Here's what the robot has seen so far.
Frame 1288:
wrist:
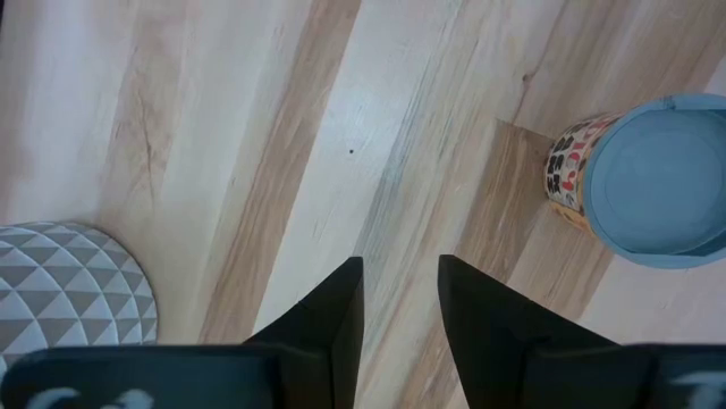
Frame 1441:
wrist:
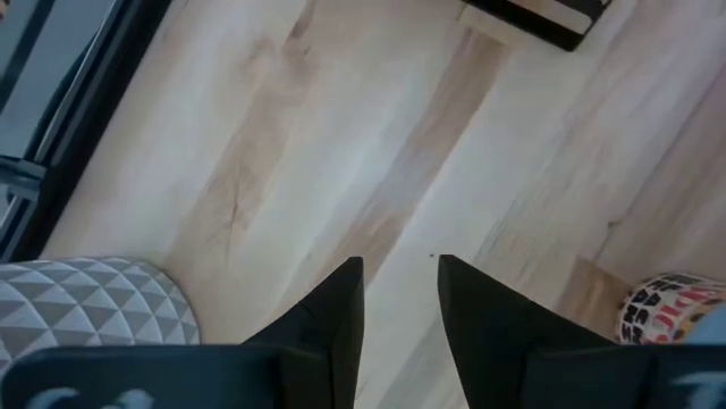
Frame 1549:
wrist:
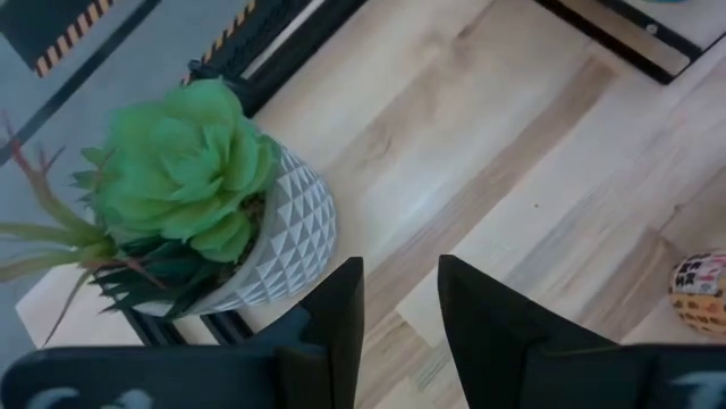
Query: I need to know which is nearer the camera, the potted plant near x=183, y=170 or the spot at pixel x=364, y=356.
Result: The potted plant near x=183, y=170
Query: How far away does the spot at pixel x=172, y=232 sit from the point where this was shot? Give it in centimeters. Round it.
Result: Around 17 centimetres
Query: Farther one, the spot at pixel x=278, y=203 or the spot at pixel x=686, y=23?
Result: The spot at pixel x=686, y=23
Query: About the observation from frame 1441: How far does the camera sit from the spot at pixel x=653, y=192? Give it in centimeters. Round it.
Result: Around 20 centimetres
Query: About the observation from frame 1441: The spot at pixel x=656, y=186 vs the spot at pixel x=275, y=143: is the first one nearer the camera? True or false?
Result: True
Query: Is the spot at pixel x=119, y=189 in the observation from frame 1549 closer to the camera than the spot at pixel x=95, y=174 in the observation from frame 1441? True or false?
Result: True
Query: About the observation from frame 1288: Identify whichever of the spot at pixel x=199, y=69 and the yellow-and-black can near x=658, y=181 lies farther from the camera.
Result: The spot at pixel x=199, y=69
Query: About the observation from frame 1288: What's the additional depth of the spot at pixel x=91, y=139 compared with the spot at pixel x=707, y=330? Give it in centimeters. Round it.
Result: Around 5 centimetres
